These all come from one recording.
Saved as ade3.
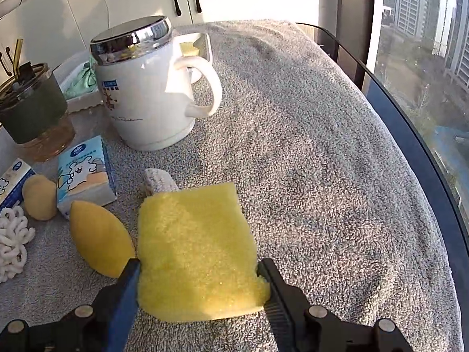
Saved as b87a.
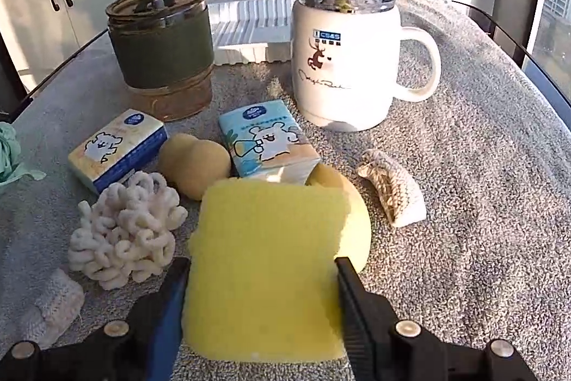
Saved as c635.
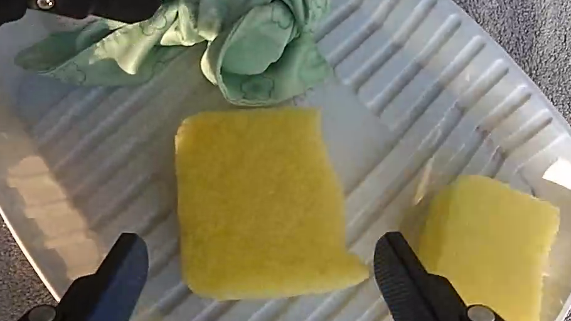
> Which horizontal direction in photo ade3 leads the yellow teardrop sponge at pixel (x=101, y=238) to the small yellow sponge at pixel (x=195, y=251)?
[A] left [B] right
B
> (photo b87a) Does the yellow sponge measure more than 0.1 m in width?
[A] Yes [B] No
B
